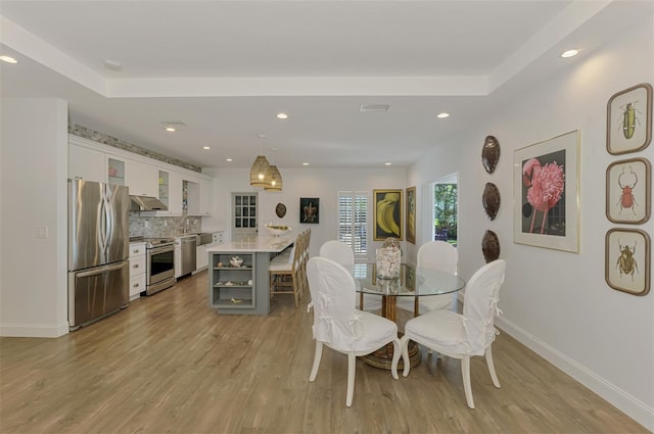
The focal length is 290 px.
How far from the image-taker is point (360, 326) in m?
2.08

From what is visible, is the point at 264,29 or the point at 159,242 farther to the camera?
the point at 159,242

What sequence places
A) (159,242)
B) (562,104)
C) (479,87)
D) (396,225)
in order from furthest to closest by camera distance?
(396,225)
(159,242)
(479,87)
(562,104)

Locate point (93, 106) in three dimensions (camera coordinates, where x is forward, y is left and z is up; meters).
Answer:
(3.20, 2.59, 1.22)

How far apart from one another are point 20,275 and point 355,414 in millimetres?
3693

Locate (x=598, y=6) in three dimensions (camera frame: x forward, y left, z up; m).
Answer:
(1.74, -1.64, 1.27)

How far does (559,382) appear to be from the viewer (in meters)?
2.23

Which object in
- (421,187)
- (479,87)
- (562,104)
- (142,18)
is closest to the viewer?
(142,18)

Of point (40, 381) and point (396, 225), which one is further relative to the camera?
point (396, 225)

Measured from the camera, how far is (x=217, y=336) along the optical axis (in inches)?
122

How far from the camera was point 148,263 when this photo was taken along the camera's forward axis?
4.61 metres

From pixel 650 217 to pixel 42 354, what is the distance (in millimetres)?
4887

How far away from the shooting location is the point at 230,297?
13.1 feet

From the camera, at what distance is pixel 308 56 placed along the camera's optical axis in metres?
2.49

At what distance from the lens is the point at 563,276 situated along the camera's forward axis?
2412mm

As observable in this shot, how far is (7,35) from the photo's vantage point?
2.09 meters

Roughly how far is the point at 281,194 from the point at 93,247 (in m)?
4.42

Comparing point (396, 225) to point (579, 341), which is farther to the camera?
point (396, 225)

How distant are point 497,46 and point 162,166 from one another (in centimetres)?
529

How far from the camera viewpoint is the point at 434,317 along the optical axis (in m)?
2.35

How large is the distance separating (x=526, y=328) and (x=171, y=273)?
5.30 metres

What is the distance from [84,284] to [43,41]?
7.97 ft

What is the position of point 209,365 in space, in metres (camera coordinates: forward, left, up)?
(2.52, 1.02, -1.29)
